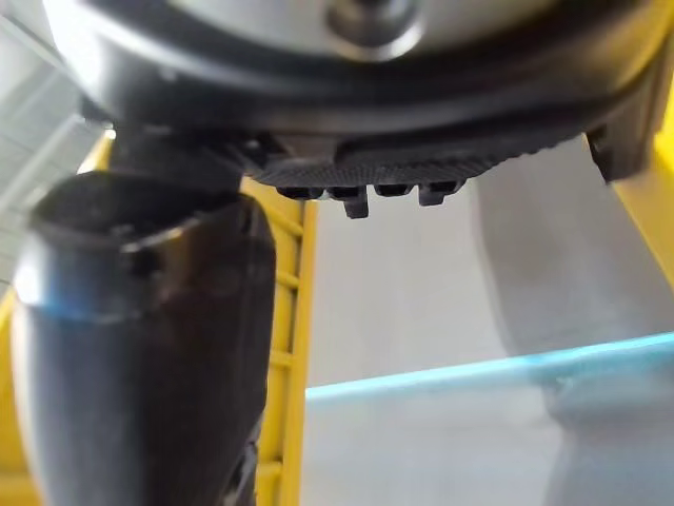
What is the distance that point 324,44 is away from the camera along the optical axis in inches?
1.48

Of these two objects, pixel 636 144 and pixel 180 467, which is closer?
pixel 180 467

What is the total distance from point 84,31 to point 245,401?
56mm

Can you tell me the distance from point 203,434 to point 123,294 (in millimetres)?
24

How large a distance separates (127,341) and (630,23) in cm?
7.4

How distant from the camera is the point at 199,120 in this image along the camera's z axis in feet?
0.14

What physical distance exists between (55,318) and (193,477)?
0.097 feet

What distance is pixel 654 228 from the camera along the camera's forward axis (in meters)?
0.08

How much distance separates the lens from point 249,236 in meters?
0.05

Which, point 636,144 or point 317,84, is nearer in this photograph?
point 317,84

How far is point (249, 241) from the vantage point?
0.168ft

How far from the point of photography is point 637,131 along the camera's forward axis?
2.68 inches

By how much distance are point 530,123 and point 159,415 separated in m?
0.07

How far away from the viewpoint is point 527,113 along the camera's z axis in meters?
0.04

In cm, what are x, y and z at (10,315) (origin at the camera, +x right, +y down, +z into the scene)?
(-7.5, 1.3, 7.0)

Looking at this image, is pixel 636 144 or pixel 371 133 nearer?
pixel 371 133

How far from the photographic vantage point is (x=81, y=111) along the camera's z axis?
4.5cm

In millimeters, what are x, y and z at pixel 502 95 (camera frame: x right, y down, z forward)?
(21, -21, 41)

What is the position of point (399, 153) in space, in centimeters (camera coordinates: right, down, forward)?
(0.9, -1.6, 4.9)

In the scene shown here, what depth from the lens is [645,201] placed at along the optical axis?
3.00 inches

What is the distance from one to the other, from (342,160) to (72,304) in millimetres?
40
